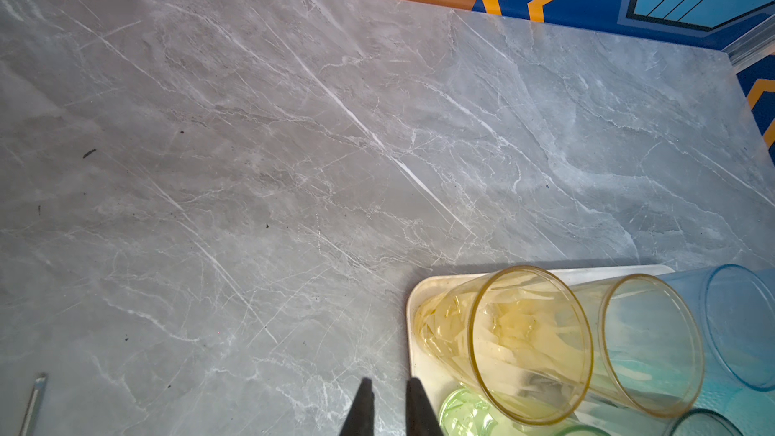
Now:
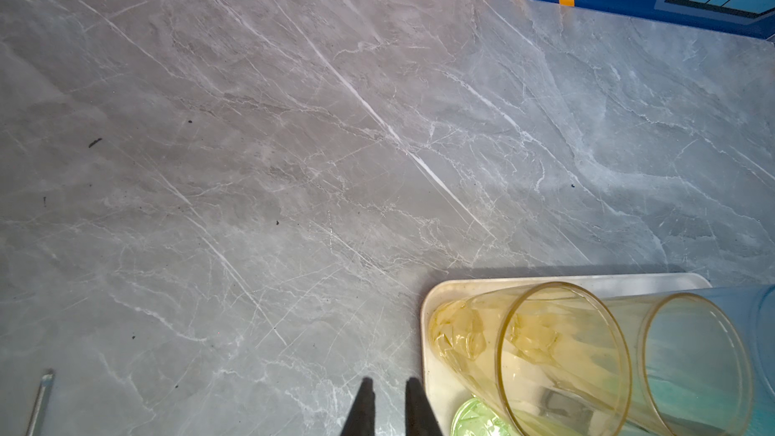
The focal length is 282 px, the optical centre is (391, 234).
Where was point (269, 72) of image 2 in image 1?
[258, 85]
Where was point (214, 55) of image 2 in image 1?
[205, 69]
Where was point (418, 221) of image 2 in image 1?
[402, 222]
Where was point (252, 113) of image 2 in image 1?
[242, 123]
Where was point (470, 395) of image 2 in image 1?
[458, 384]
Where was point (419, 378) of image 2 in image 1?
[409, 372]
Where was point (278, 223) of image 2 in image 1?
[268, 226]
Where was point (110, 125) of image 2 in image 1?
[104, 137]
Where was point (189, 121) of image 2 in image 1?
[181, 132]
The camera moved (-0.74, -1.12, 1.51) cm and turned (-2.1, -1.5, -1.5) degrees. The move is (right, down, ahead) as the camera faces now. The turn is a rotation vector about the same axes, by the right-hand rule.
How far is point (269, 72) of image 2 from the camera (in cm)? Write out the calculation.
Same point in image 1: (258, 85)
Lens distortion: small, but non-square pixels can throw off triangulation
Depth by eye ≈ 30.1 cm
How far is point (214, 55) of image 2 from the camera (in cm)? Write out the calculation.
Same point in image 1: (205, 69)
Lens distortion: small, but non-square pixels can throw off triangulation
Depth by eye ≈ 29.3 cm
